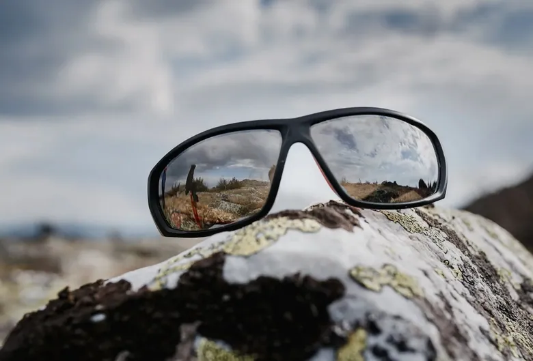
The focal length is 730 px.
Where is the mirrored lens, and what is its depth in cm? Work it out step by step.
Pixel: (378, 158)
Opposite edges: (311, 132), (436, 180)
Size in the image = √((436 − 311)² + (180 − 132)²) = 134 px
Real size ≈ 6.4 cm
Distance from the camera = focal length × real size / size in the image = 730 × 6.4 / 134 = 34.9 cm
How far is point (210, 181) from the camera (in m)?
0.34
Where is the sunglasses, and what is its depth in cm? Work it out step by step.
Pixel: (259, 159)
Opposite edges: (148, 188), (441, 147)
Size in the image = √((441 − 148)² + (188 − 147)²) = 296 px
Real size ≈ 13.7 cm
Distance from the camera = focal length × real size / size in the image = 730 × 13.7 / 296 = 33.8 cm
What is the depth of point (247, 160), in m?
0.34
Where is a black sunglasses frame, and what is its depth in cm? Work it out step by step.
Pixel: (291, 138)
Opposite edges: (147, 185), (439, 142)
Size in the image = √((439 − 147)² + (185 − 142)²) = 295 px
Real size ≈ 13.3 cm
Distance from the camera = focal length × real size / size in the image = 730 × 13.3 / 295 = 32.9 cm
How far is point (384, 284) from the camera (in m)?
0.26
